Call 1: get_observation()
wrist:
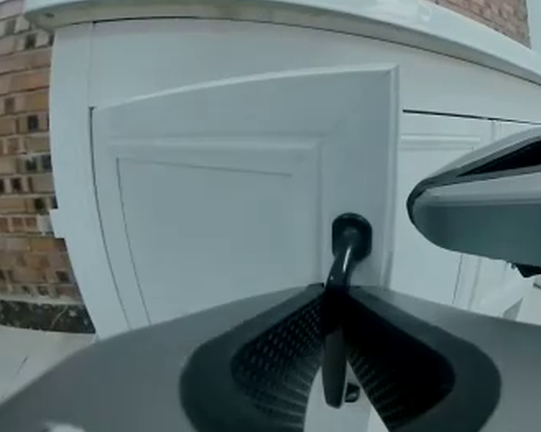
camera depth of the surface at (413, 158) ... 29.8 centimeters
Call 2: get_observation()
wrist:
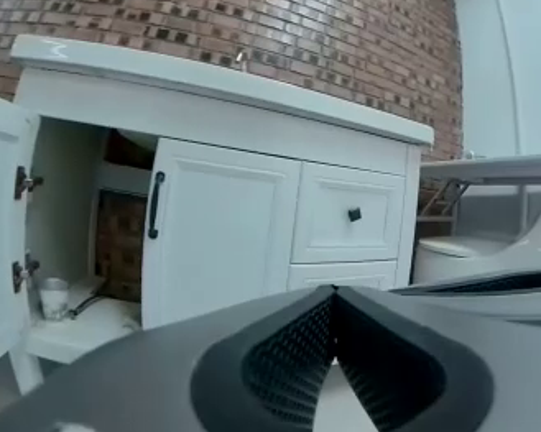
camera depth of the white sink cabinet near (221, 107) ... 47.0 centimeters
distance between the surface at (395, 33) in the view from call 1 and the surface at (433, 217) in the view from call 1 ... 26.9 centimeters
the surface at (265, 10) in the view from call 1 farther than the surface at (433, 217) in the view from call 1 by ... 11.6 centimeters
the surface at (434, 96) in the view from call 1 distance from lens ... 27.0 centimeters
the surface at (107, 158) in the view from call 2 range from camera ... 82.7 centimeters
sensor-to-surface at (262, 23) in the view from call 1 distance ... 21.9 centimeters
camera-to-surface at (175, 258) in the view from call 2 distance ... 49.4 centimeters
